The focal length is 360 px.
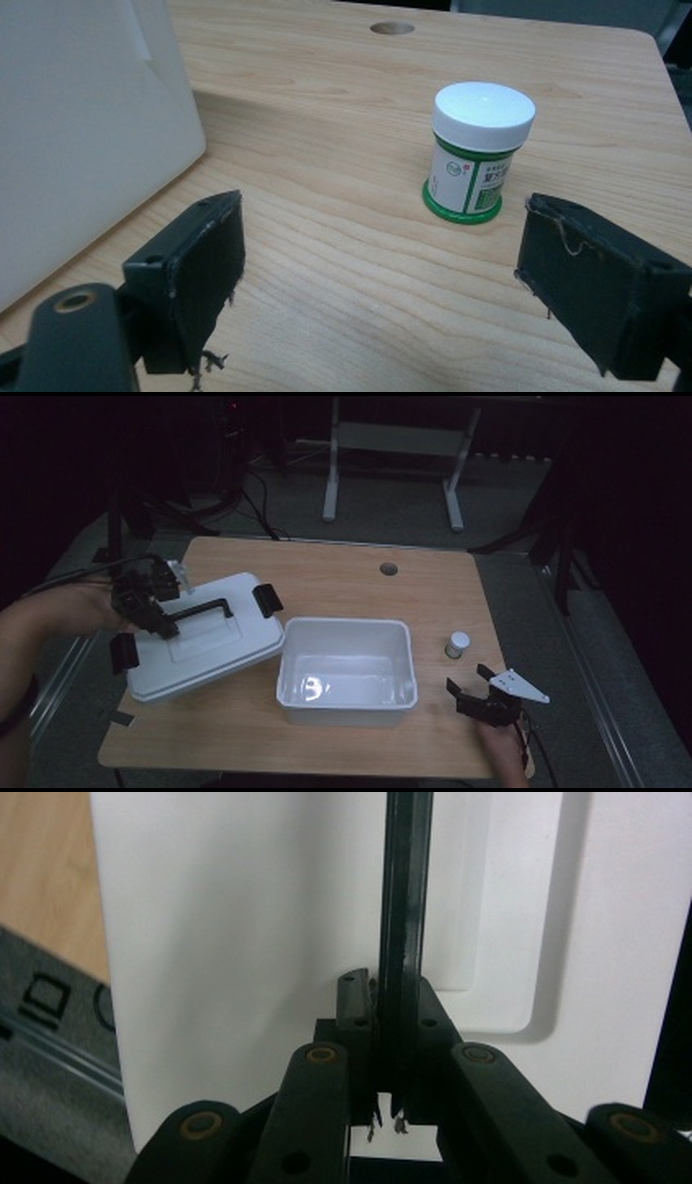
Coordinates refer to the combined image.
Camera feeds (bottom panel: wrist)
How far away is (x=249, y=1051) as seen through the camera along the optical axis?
0.548ft

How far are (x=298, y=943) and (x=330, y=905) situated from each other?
2.1 centimetres

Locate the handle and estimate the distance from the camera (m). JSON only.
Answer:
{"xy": [403, 915], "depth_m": 0.075}

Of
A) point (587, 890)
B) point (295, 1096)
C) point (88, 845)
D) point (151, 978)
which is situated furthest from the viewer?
point (88, 845)

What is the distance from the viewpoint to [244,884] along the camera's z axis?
14.5 cm

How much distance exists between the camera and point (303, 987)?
158 mm

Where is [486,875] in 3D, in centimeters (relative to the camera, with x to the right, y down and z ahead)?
(5.5, -4.3, 13.7)

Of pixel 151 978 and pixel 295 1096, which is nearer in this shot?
pixel 295 1096

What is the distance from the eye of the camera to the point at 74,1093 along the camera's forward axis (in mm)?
1021

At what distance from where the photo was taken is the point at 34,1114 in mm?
1040

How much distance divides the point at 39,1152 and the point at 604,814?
1.494 meters

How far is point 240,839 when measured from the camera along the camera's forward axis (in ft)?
0.455

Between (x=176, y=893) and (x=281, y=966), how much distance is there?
2.09 inches

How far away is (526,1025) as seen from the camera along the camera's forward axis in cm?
15.7

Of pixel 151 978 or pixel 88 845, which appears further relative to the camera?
pixel 88 845

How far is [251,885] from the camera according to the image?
0.476 feet

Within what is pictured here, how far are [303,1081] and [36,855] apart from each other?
1.213 feet

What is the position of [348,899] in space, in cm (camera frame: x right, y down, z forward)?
(0.1, -3.6, 14.3)
